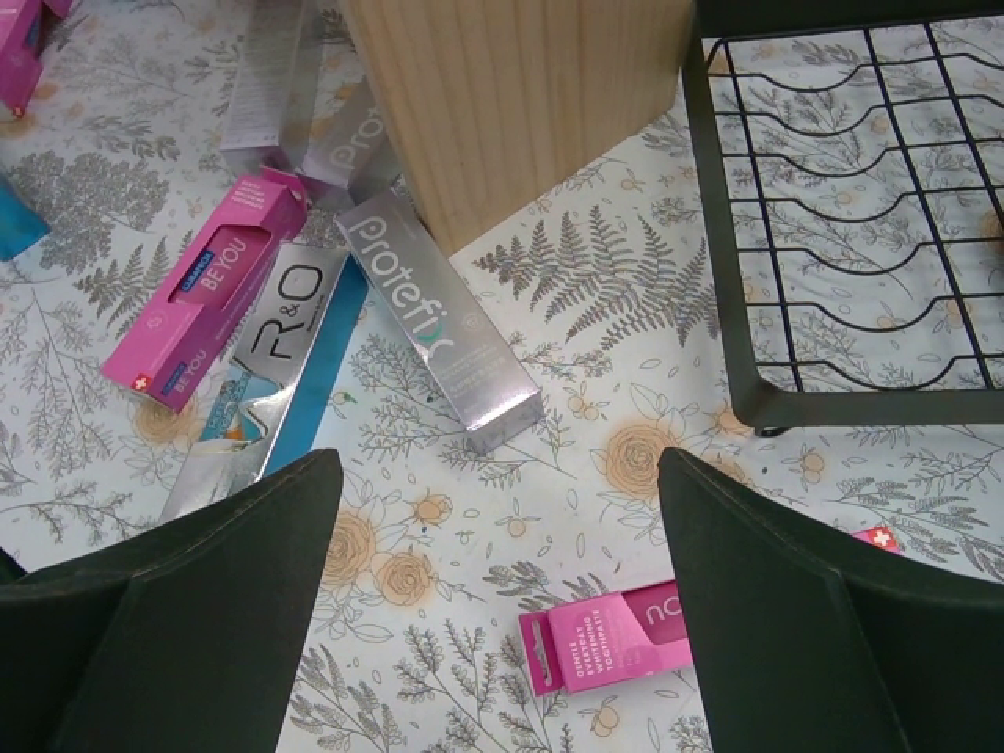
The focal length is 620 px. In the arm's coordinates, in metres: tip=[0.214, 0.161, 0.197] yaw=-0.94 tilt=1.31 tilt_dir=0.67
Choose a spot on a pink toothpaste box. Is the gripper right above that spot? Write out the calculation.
Pink toothpaste box: pixel (190, 320)
Where the gripper would land: (545, 572)
Offset right in the image ≈ -0.206 m
Offset up in the image ≈ 0.142 m
Image right, in the arm's axes = (cos(yaw), sin(yaw)) = (cos(-0.94), sin(-0.94)) = (0.590, -0.808)
Image up, in the arm's axes = (-sin(yaw), cos(yaw)) = (0.808, 0.590)
Move = offset right × image right + offset up × image up = -0.206 × (0.590, -0.808) + 0.142 × (0.808, 0.590) = (-0.007, 0.250) m
Goal = tip + move = (0.214, 0.161) + (-0.007, 0.250) = (0.207, 0.411) m
Distance to move = √((-0.007)² + 0.250²) = 0.250 m
Lined up (within 0.02 m)? 0.250 ≥ 0.02, so no
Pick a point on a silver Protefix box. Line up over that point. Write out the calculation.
Silver Protefix box: pixel (270, 113)
Where the gripper would land: (545, 572)
Offset right in the image ≈ -0.178 m
Offset up in the image ≈ 0.299 m
Image right, in the arm's axes = (cos(yaw), sin(yaw)) = (cos(-0.94), sin(-0.94)) = (0.590, -0.808)
Image up, in the arm's axes = (-sin(yaw), cos(yaw)) = (0.808, 0.590)
Move = offset right × image right + offset up × image up = -0.178 × (0.590, -0.808) + 0.299 × (0.808, 0.590) = (0.137, 0.320) m
Goal = tip + move = (0.214, 0.161) + (0.137, 0.320) = (0.351, 0.481) m
Distance to move = √(0.137² + 0.320²) = 0.348 m
Lined up before the move (within 0.02 m)? 0.348 ≥ 0.02, so no
